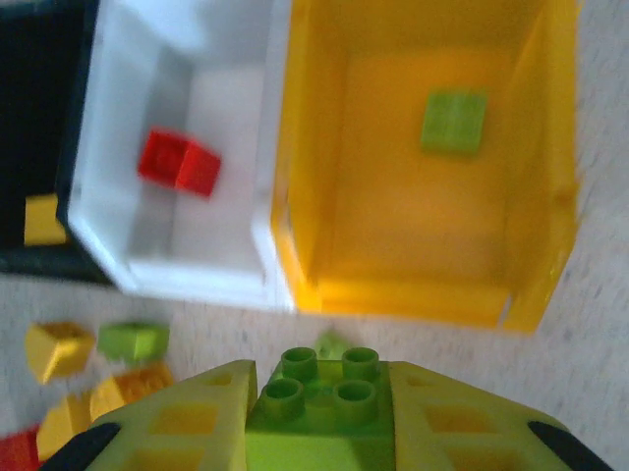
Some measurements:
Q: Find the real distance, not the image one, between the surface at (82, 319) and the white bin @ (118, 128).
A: approximately 16.0 cm
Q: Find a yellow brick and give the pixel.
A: (42, 218)
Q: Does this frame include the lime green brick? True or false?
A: true
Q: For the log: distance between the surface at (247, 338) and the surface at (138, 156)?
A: approximately 13.6 cm
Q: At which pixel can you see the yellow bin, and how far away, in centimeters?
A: (305, 196), 18.4 cm
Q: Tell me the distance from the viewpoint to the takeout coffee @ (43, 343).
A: not in this picture
